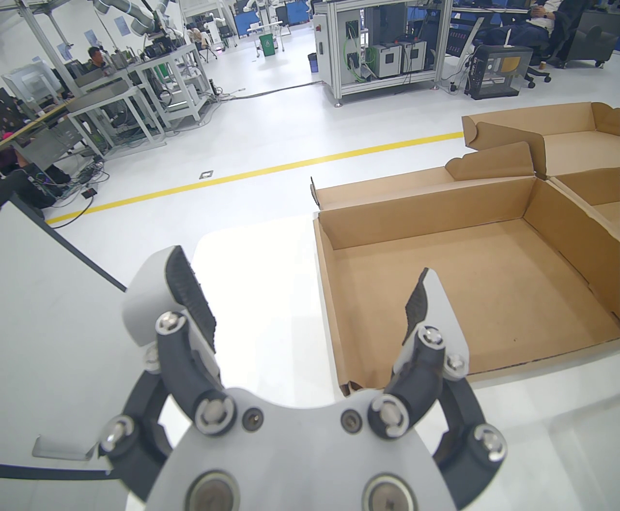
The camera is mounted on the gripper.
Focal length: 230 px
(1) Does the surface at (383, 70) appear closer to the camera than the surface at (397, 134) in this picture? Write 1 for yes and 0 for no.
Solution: 0
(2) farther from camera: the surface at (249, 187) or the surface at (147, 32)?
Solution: the surface at (147, 32)
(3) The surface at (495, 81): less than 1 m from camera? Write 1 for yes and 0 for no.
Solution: 0
